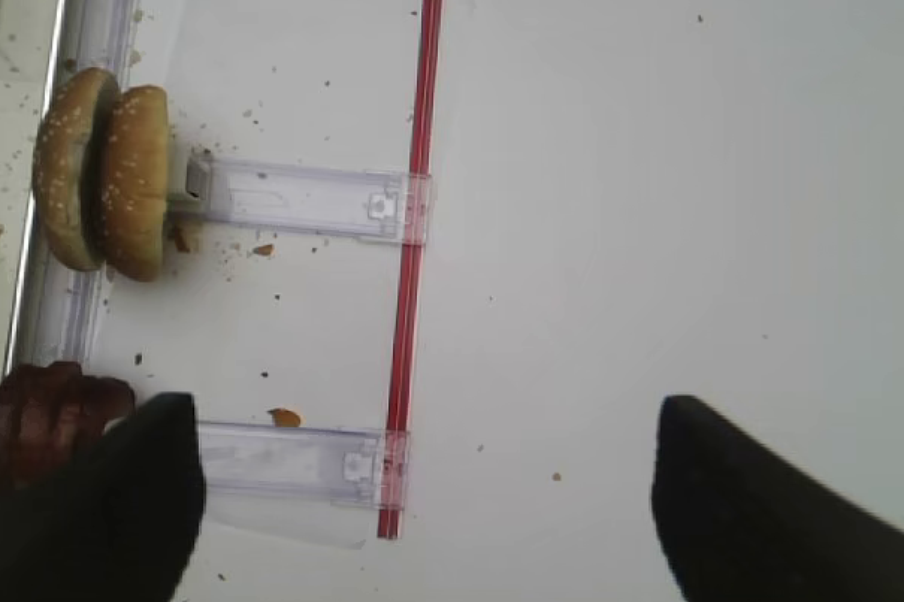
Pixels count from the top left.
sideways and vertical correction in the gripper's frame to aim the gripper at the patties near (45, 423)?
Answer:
left 16 cm / down 10 cm
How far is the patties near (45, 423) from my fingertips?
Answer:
approximately 25 cm
